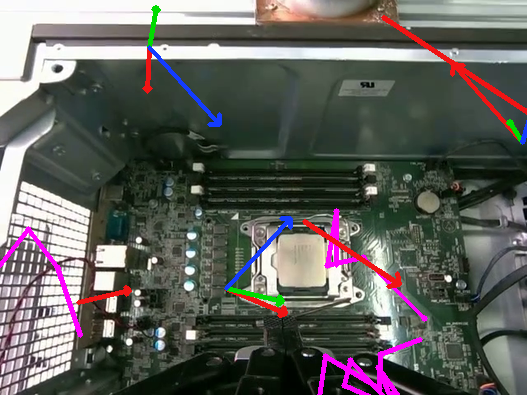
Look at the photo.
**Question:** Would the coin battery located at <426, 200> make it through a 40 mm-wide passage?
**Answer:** Yes.

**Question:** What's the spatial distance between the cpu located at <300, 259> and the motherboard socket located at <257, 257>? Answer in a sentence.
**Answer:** That's roughly 35 mm.

